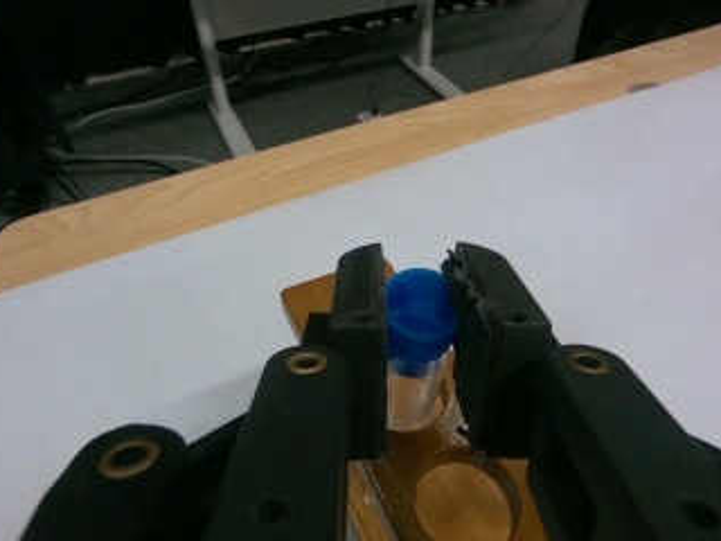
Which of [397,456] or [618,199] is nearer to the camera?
[397,456]

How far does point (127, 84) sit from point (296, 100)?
65.9cm

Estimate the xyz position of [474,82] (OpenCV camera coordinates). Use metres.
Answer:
(0.410, -0.678, 1.752)

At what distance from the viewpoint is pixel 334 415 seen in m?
0.058

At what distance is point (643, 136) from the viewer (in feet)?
1.185

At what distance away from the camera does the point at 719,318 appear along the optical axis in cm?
24.2

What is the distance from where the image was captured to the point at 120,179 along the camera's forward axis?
1.423m

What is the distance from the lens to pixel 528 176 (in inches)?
12.97

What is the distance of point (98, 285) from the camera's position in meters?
0.271

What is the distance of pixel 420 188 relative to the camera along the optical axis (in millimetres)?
323

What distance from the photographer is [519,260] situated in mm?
274

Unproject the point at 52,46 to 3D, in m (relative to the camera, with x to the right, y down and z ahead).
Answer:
(-1.059, -0.773, 1.700)

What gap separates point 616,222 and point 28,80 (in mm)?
1360

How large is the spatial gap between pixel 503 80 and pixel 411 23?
0.648 metres

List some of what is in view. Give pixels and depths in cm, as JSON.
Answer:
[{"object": "blue cap", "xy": [420, 312], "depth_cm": 9.1}, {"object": "wooden tube rack", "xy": [447, 492], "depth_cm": 9.3}]

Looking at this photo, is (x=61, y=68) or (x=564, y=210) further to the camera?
(x=61, y=68)

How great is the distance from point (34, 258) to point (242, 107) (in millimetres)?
1488

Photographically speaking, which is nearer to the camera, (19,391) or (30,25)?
(19,391)
